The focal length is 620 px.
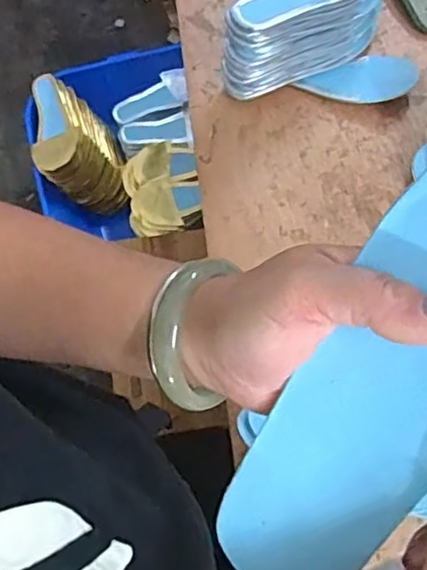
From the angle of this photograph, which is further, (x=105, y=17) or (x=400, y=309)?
(x=105, y=17)

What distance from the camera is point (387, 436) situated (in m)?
0.245

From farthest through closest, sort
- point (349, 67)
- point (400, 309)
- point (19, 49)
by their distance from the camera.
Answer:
point (19, 49) → point (349, 67) → point (400, 309)

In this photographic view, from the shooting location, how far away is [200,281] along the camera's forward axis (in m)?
0.281

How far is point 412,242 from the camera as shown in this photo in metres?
0.222

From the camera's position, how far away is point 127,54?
149.6 cm

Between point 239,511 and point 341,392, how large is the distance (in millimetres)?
77

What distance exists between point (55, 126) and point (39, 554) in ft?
4.315

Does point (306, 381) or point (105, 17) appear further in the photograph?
point (105, 17)

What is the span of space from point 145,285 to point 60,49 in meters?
1.679

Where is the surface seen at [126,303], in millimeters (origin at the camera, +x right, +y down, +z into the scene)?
(-40, 8, 290)

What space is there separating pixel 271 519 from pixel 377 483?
5.3 cm

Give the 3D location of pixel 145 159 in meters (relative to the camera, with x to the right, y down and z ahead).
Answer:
(-0.159, -0.297, 1.443)

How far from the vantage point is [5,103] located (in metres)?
1.711

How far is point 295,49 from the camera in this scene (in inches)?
30.28

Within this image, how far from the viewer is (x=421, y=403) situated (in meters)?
0.236

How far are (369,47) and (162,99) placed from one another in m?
0.767

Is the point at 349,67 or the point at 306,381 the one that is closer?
the point at 306,381

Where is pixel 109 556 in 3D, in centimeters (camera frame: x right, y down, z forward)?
(-4.0, 10.4, 25.5)

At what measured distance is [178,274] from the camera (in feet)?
0.937

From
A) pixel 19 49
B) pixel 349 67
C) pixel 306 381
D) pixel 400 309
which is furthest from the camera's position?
pixel 19 49

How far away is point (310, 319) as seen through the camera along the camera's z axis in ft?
0.753

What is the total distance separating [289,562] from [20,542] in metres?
0.125
